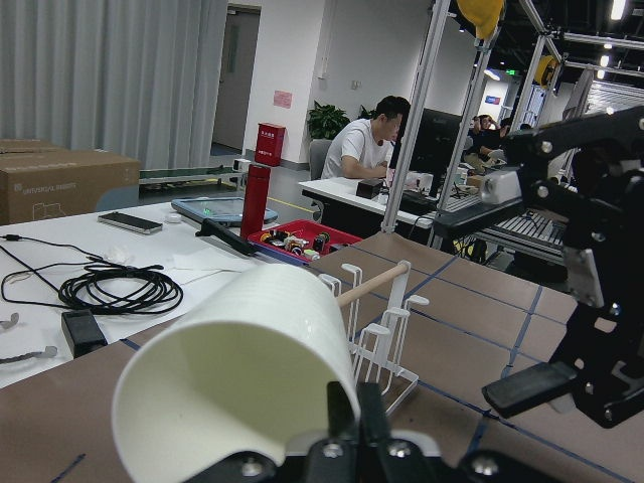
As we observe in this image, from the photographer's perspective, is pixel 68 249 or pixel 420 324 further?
pixel 68 249

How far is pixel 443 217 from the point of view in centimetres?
20.1

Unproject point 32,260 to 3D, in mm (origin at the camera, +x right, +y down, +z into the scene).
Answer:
(-635, 36, 1013)

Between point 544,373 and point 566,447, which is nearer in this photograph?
point 544,373

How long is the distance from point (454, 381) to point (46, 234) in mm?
1013

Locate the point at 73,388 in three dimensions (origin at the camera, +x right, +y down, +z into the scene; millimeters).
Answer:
(-300, 174, 558)

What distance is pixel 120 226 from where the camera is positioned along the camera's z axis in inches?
50.63

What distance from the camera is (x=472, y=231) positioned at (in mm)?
197

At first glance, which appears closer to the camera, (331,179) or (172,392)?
(172,392)

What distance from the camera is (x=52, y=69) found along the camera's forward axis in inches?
131.20

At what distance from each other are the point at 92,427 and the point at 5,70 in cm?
344.9

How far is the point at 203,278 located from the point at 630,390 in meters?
0.975

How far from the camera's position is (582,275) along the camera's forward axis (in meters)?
0.208

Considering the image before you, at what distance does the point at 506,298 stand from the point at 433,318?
28.9cm

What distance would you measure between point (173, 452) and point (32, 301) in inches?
33.64

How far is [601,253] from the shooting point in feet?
0.666

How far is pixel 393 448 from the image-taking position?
11.4cm

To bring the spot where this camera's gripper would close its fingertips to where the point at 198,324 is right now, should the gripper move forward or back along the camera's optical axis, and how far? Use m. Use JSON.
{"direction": "back", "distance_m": 0.026}

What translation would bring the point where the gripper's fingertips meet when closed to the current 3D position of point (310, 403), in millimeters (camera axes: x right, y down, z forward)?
(-18, 4, 21)

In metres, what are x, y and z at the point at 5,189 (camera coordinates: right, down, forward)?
(-1.694, -0.285, 2.470)

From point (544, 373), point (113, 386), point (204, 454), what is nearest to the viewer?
point (204, 454)

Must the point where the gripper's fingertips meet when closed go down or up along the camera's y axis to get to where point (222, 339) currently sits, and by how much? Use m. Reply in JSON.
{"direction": "up", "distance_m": 0.019}

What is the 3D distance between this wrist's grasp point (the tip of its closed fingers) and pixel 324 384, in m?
0.027

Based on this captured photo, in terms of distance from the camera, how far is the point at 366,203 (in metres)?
2.130

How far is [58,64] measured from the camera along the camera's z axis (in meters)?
3.352

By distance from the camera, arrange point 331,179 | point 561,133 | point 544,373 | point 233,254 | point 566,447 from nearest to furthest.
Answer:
1. point 561,133
2. point 544,373
3. point 566,447
4. point 233,254
5. point 331,179

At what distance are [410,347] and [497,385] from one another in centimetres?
59.9
